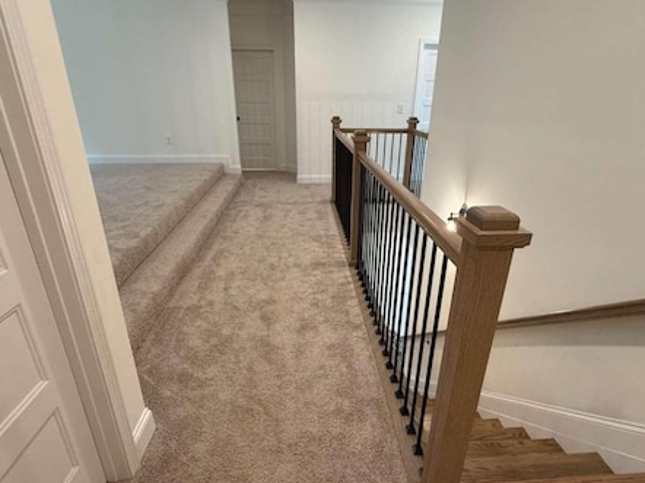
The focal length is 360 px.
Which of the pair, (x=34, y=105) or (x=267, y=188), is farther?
(x=267, y=188)

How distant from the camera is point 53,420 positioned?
962mm

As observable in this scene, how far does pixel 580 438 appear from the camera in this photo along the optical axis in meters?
1.59

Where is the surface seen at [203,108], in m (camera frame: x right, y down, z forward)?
(-1.65, -1.82, 5.10)

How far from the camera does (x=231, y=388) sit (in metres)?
1.59

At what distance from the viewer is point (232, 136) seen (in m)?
5.29

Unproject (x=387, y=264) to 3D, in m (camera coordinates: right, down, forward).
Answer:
(0.37, 0.14, 2.01)

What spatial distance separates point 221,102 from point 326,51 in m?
1.66

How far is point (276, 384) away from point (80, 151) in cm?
118

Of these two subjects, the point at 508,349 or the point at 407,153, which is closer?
the point at 508,349

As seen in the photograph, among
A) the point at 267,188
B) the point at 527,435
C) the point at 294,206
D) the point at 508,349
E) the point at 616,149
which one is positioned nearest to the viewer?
the point at 616,149

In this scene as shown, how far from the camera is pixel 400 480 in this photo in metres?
1.18

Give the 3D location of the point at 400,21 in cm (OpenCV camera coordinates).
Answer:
(109, -304, 512)

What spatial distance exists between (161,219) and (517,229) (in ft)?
8.93

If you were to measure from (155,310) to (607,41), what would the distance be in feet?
8.53

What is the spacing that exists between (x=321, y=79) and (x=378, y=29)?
1.01 m

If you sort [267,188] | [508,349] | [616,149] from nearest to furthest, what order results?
1. [616,149]
2. [508,349]
3. [267,188]

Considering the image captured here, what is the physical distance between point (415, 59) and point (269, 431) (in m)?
5.41

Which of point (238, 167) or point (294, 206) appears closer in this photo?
point (294, 206)

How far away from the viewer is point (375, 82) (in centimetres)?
541

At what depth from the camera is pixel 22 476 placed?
0.85 meters

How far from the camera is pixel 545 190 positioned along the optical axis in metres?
1.99

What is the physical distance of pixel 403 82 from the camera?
5426 mm
